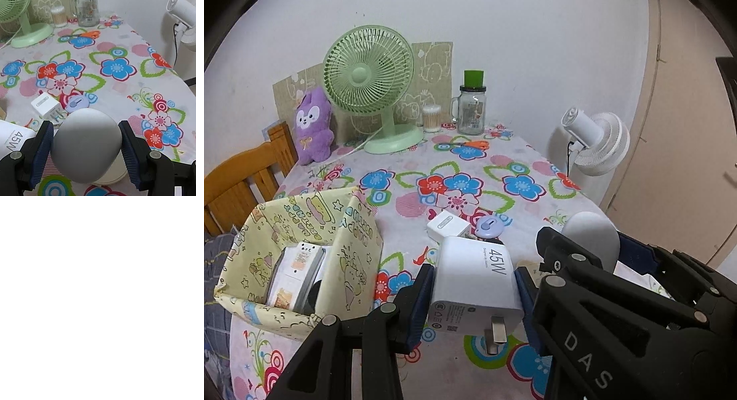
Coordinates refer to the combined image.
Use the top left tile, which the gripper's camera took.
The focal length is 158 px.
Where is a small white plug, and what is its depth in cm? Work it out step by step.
Pixel: (48, 105)
Edge pixels: (40, 117), (59, 102)
Apparent size = sqrt((59 - 40)^2 + (117 - 102)^2) = 24 px
Real size: about 4.1 cm
Distance = focal length * real size / apparent size = 158 * 4.1 / 24 = 27.0 cm
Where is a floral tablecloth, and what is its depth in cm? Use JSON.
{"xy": [112, 68], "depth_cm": 34.9}
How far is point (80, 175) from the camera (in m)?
0.093
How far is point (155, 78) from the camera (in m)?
0.307
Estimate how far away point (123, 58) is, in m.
0.370
